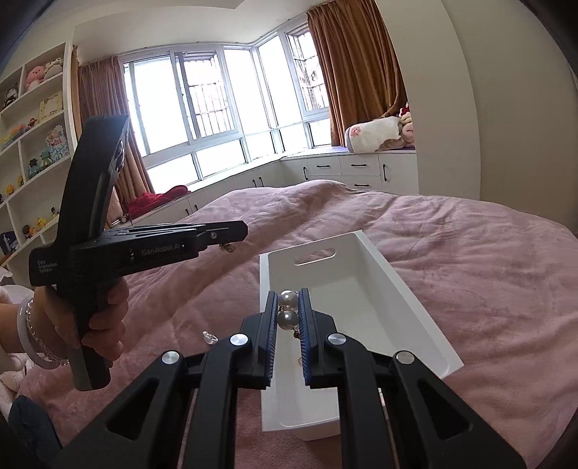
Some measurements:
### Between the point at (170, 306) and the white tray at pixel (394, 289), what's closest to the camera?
Pretty sure it's the white tray at pixel (394, 289).

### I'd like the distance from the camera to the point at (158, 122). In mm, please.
1793 mm from the camera.

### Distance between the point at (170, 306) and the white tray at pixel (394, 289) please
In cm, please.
They're about 44.6 cm apart.

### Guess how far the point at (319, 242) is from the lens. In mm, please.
Depth: 388 mm.

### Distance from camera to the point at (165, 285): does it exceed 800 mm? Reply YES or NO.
NO

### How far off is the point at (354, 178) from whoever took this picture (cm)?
Estimated at 174.2 cm.

